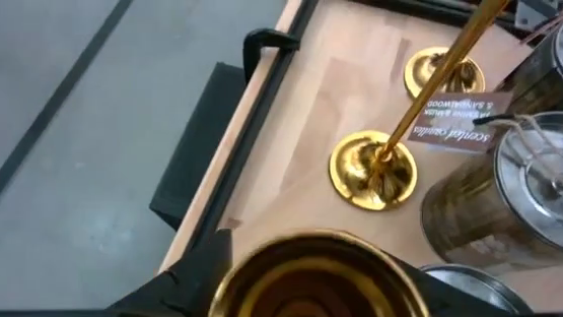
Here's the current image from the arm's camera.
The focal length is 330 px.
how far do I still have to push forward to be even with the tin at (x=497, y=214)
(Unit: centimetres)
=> 5.6 cm.
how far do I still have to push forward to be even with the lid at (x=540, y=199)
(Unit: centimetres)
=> 5.0 cm.
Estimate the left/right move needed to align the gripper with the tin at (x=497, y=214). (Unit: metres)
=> Right: 0.115 m.
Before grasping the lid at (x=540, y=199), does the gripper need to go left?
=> No.
